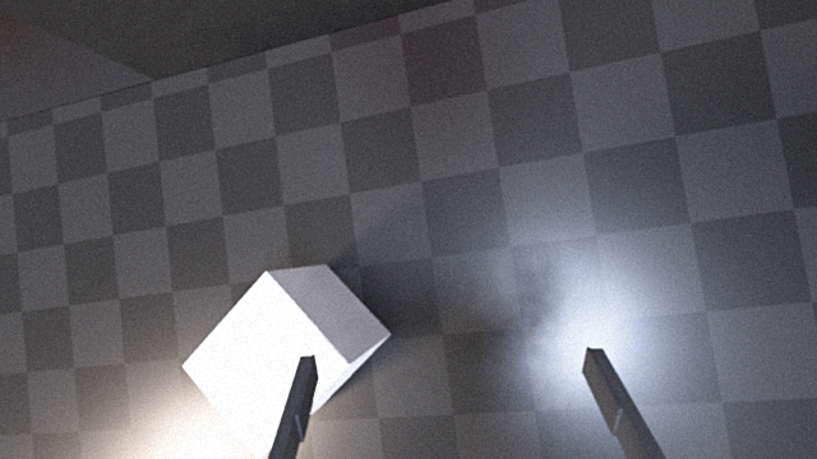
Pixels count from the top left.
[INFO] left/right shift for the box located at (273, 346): 7.9 cm to the left
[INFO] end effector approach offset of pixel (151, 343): 13.3 cm
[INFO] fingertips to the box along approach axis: 5.5 cm
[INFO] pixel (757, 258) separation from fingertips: 18.7 cm
